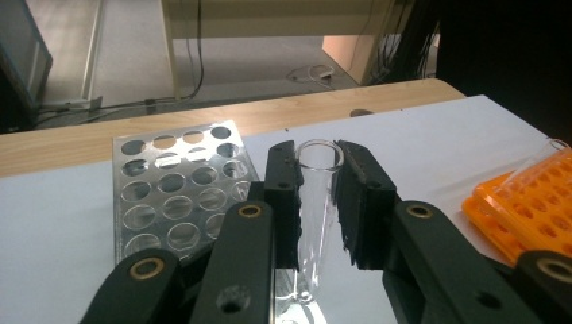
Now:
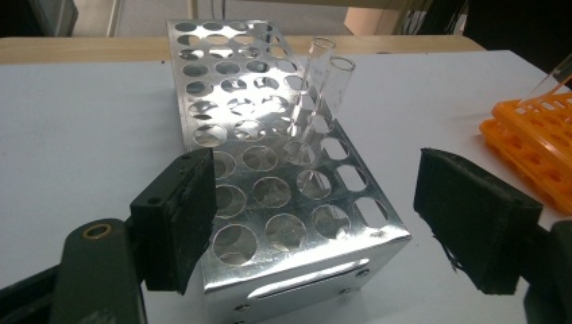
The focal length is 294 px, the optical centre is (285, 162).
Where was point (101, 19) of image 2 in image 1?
[78, 63]
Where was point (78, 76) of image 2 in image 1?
[23, 193]
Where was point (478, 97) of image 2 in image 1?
[457, 160]
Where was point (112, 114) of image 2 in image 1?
[59, 242]
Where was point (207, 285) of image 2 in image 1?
out of view
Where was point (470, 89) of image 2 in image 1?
[448, 151]
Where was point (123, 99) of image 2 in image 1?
[73, 219]
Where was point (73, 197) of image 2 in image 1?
out of view
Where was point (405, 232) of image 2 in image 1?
out of view
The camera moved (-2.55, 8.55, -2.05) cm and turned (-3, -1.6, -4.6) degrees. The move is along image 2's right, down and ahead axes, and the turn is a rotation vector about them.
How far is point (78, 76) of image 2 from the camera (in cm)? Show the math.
In image 1: (23, 193)
Lens distortion: small
With the camera's turn undone = (23, 193) rotated by (3, 1.6, 4.6) degrees = (37, 157)
Parallax in y = 157 - 76 = 81 px
Pixels from centre = 157 - 162 = -5 px
Depth = (focal length * move down - pixels from centre * move ahead) / parallax = (294 * 8.55 - (-5) * (-2.05)) / 81 = (2513.7 - 10.25) / 81 = 2503.45 / 81 = 30.9 cm
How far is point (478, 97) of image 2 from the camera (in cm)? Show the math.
In image 1: (457, 160)
Lens distortion: small
With the camera's turn undone = (457, 160) rotated by (3, 1.6, 4.6) degrees = (469, 159)
Parallax in y = 159 - 97 = 62 px
Pixels from centre = 159 - 162 = -3 px
Depth = (focal length * move down - pixels from centre * move ahead) / parallax = (294 * 8.55 - (-3) * (-2.05)) / 62 = (2513.7 - 6.15) / 62 = 2507.55 / 62 = 40.4 cm
